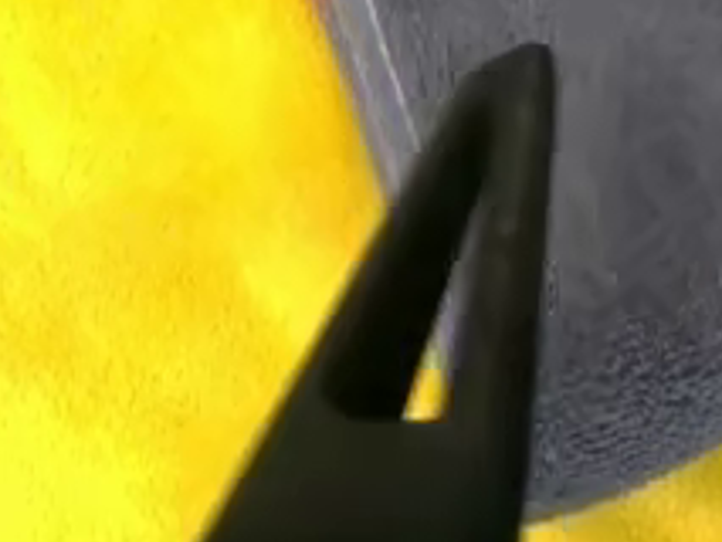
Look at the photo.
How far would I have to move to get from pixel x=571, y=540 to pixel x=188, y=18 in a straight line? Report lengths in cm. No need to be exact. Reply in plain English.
As the crow flies, pixel x=571, y=540 to pixel x=188, y=18 is 11cm.
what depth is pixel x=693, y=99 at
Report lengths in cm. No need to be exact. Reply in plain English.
From where the picture was taken, pixel x=693, y=99 is about 18cm away.
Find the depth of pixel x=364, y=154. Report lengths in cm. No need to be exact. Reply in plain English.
The depth of pixel x=364, y=154 is 19cm.
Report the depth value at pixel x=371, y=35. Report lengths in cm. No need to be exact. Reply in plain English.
Pixel x=371, y=35 has a depth from the camera of 17cm.
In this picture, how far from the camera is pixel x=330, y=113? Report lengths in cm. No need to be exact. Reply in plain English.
The photo places pixel x=330, y=113 at a depth of 19cm.
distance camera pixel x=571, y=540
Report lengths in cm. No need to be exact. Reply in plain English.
Pixel x=571, y=540 sits 19cm from the camera.
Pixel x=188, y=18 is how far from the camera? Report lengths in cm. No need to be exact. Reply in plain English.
The depth at pixel x=188, y=18 is 19cm.
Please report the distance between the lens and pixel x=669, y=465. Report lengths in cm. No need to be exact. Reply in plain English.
From the lens, pixel x=669, y=465 is about 17cm away.
